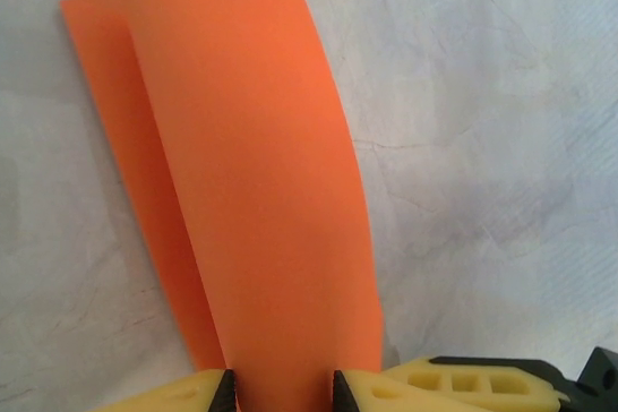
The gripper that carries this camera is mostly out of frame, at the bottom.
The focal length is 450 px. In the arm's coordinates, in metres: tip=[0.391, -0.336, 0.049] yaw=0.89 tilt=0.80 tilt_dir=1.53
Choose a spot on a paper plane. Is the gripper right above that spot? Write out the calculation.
Paper plane: pixel (254, 178)
Where the gripper would land: (283, 392)
Gap right in the picture ≈ -0.012 m
Gap up in the picture ≈ 0.044 m
Picture right, in the arm's axes = (cos(yaw), sin(yaw)) = (cos(0.89), sin(0.89)) = (0.629, 0.777)
Picture up, in the arm's axes = (-sin(yaw), cos(yaw)) = (-0.777, 0.629)
Move = gap right × picture right + gap up × picture up = -0.012 × (0.629, 0.777) + 0.044 × (-0.777, 0.629) = (-0.042, 0.018) m
New position = tip + move = (0.391, -0.336) + (-0.042, 0.018) = (0.349, -0.318) m
Length of the move = √((-0.042)² + 0.018²) = 0.046 m
Lined up (within 0.02 m)? 0.046 ≥ 0.02, so no
